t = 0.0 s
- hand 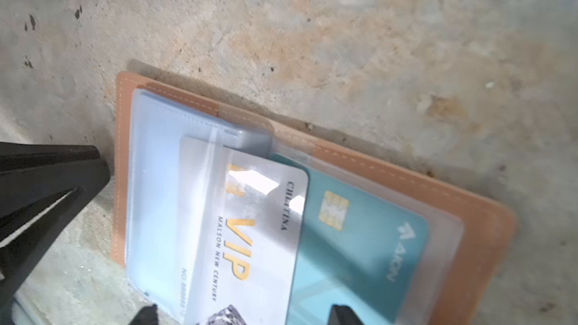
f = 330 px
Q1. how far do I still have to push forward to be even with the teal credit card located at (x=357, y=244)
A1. 21 mm

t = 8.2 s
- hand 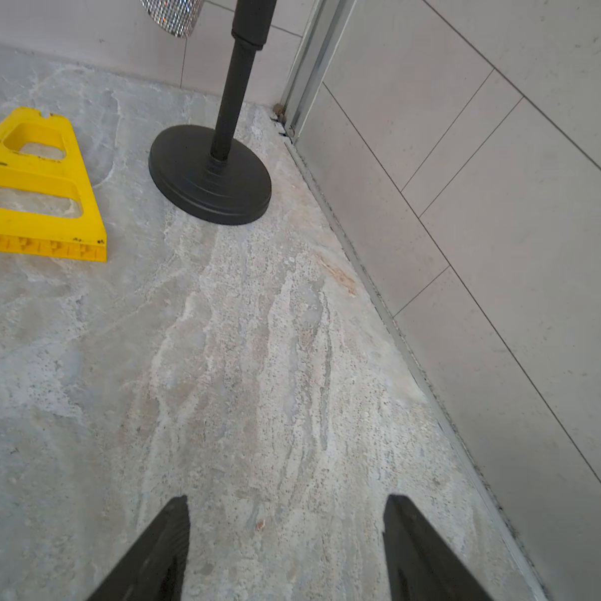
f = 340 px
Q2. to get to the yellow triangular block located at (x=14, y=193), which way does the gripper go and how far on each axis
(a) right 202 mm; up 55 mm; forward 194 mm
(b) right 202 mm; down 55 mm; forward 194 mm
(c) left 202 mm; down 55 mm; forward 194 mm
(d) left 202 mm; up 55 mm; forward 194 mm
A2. (d)

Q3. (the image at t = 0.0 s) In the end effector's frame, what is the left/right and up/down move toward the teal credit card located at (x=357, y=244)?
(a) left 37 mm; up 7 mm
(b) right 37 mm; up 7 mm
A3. (b)

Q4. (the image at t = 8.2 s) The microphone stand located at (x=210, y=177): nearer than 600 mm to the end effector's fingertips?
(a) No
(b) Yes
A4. (b)

